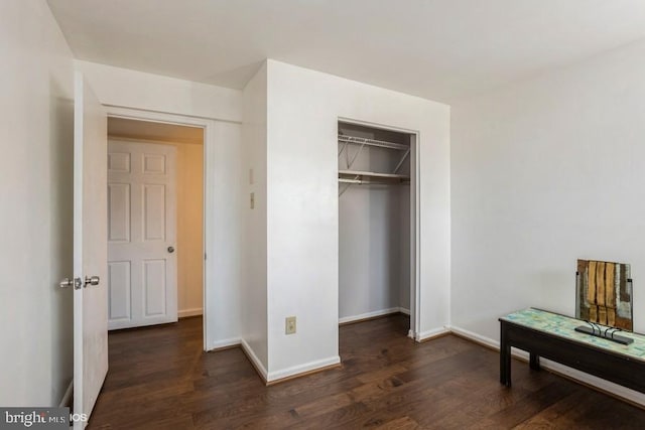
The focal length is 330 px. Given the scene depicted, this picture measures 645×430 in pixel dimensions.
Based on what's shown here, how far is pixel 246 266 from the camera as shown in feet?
9.36

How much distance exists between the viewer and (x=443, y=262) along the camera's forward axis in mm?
3320

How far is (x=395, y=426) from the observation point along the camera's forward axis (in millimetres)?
1863

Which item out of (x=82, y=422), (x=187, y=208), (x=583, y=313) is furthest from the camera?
(x=187, y=208)

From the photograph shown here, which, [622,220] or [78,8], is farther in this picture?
[622,220]

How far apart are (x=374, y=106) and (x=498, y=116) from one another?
1.11 m

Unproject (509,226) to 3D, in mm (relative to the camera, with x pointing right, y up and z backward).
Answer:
(1616, -96, -2811)

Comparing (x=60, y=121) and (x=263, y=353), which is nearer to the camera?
(x=60, y=121)

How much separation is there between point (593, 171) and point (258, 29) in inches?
96.6

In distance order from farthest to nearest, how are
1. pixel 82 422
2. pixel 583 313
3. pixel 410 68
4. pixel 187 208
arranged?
pixel 187 208 → pixel 410 68 → pixel 583 313 → pixel 82 422

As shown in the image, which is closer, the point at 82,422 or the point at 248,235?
the point at 82,422

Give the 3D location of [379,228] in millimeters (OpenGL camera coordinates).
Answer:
(682, -157, -3896)

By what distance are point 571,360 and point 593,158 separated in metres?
1.37

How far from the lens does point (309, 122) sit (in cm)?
251

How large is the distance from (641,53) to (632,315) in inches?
65.0

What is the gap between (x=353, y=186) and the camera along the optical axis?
3713 millimetres

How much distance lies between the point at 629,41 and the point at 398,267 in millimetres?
2829

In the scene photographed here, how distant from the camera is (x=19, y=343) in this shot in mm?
1400

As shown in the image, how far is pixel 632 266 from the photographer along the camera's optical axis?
2.11m

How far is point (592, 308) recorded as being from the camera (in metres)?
2.09

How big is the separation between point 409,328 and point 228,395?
6.54 feet

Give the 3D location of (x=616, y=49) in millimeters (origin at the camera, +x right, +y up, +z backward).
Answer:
(1958, 1102, -2168)

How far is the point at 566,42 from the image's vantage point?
2.10 m
